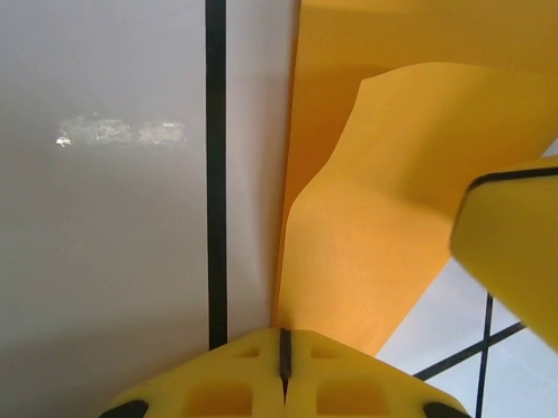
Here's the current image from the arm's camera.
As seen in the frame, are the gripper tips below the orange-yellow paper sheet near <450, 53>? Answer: yes
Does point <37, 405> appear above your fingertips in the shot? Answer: no
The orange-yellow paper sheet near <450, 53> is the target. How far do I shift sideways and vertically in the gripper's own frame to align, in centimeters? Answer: 4 centimeters to the right, 5 centimeters up
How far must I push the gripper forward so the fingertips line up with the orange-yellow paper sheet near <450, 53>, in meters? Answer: 0.05 meters
